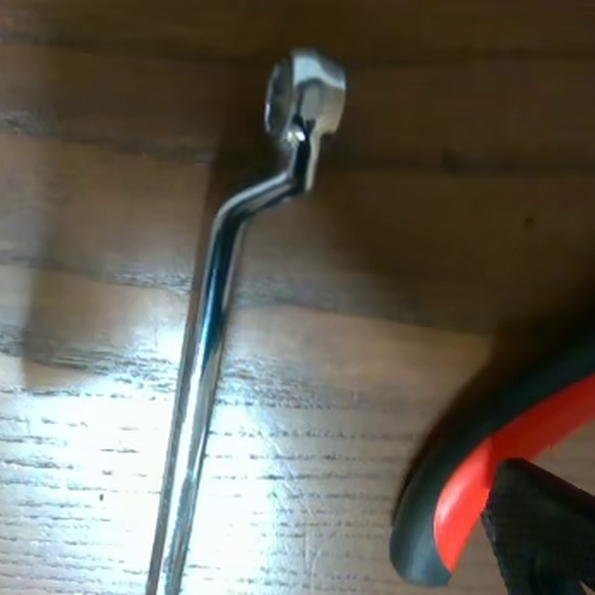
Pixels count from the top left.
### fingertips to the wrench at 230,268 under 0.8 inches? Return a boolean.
False

